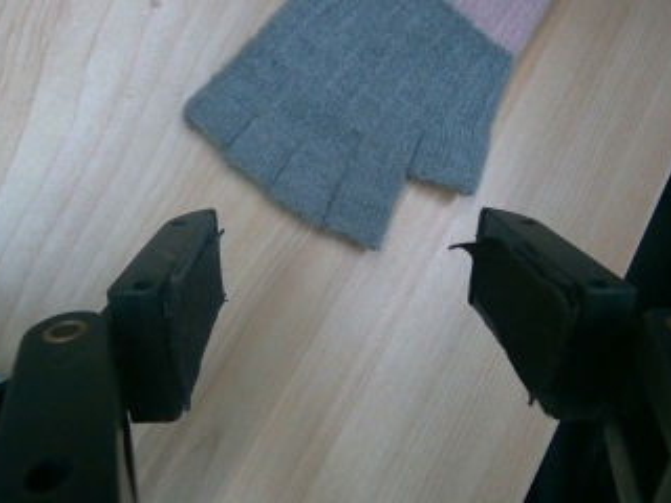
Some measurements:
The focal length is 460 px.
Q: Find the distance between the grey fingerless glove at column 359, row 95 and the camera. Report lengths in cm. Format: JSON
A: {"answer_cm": 19.1}
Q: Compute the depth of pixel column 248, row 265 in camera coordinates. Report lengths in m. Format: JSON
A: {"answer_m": 0.178}
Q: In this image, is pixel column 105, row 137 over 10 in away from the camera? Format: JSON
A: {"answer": false}
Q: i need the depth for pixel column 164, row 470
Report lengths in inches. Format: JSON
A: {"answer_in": 6.5}
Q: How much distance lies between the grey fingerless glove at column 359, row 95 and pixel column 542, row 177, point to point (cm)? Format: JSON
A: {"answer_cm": 8.9}
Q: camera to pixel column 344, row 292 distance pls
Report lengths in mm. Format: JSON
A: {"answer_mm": 184}
